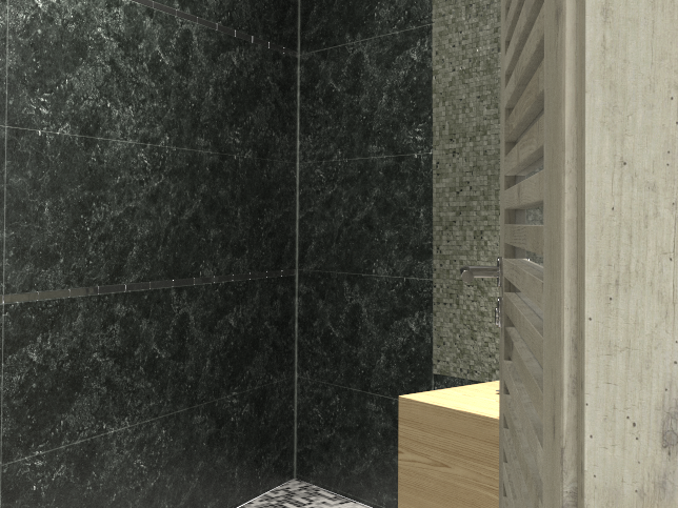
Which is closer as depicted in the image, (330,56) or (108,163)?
(108,163)

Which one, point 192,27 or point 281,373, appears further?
point 281,373

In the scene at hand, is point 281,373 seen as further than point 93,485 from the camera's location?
Yes

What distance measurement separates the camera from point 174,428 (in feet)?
12.8

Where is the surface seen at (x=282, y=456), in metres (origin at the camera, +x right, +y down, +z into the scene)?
(-0.28, 1.02, 4.72)

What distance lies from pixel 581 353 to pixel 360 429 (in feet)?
12.2

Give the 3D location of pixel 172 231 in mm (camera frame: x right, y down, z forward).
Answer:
(-685, -94, 3852)

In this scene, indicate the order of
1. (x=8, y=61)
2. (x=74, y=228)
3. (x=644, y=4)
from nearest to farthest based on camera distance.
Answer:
(x=644, y=4) → (x=8, y=61) → (x=74, y=228)

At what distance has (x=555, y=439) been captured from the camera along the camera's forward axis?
0.94 m

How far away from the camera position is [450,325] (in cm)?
388

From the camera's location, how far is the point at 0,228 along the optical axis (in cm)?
305

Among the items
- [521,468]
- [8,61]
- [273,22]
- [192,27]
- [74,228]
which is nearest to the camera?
[521,468]

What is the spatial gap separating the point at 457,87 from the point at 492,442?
5.31 feet

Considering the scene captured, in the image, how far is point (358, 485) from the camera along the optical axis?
173 inches

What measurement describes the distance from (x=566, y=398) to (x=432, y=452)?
233cm

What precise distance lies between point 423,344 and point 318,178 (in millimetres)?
1095

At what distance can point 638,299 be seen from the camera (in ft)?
2.36

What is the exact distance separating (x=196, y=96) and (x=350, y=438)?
1.76 metres

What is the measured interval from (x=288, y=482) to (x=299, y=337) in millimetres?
732

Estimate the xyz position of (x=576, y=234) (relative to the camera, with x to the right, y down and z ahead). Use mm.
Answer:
(199, -17, 758)

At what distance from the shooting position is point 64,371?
3.33 m

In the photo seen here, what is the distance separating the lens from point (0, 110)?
3.03 m

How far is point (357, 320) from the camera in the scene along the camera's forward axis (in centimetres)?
439
